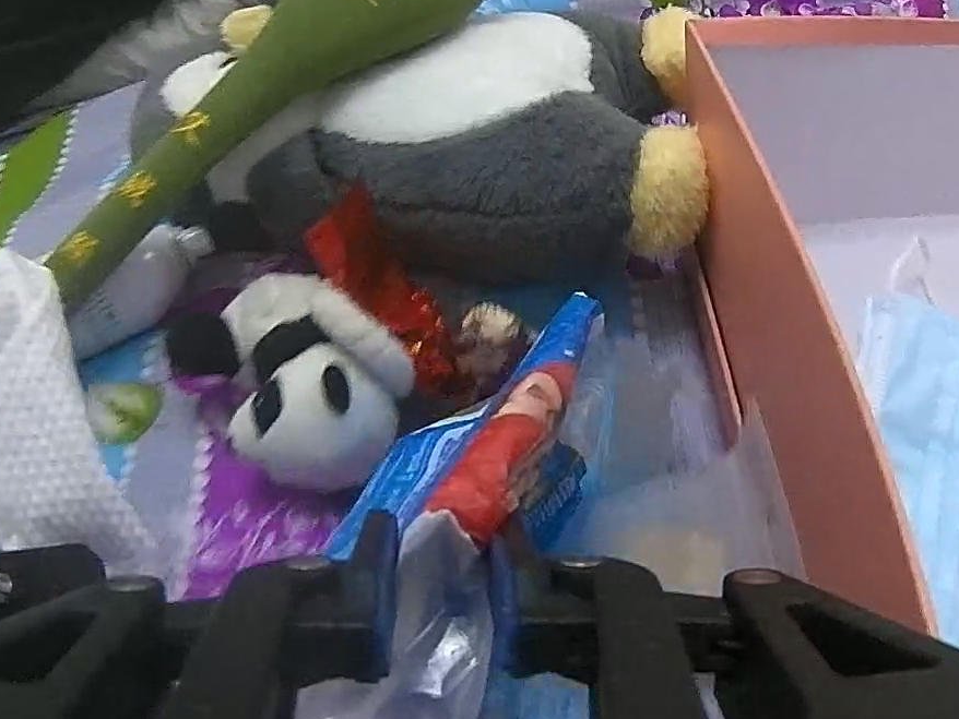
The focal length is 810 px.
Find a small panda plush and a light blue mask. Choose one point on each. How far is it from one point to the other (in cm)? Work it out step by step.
Small panda plush: at (326, 374), depth ≈ 29.4 cm
Light blue mask: at (951, 390), depth ≈ 28.8 cm
Difference in the image plane ≈ 25.5 cm
Depth difference = 29.4 - 28.8 = 0.6 cm
Distance = √(difference in the image plane² + depth difference²) = √(25.5² + 0.6²) = 25.5 cm
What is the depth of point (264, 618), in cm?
8.9
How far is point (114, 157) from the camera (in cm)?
52.2
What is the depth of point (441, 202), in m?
0.327
